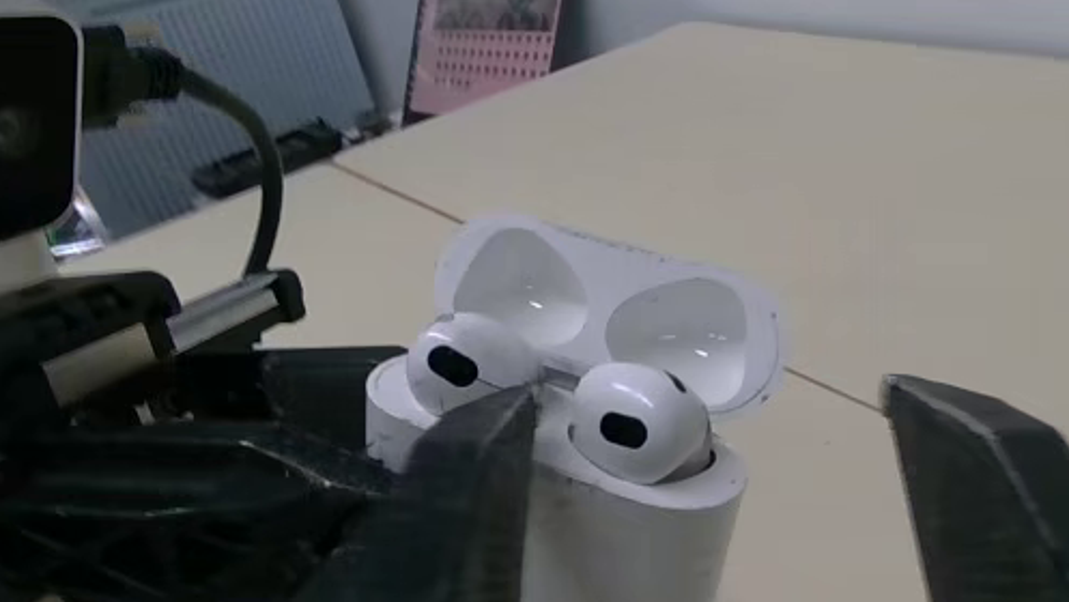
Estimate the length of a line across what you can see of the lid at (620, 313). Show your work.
True size: about 5.1 cm
Endpoints: (439, 258), (781, 362)
Size in pixels = sqrt((781 - 439)^2 + (362 - 258)^2) = 357 px
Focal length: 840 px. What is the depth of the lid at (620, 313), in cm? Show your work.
Depth = focal length * true size / size in pixels = 840 * 5.1 / 357 = 12.0 cm
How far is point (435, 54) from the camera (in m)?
1.153
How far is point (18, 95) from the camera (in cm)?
13.7
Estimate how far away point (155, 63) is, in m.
0.169
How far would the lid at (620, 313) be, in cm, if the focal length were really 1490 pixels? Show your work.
Depth = focal length * true size / size in pixels = 1490 * 5.1 / 357 = 21.3 cm
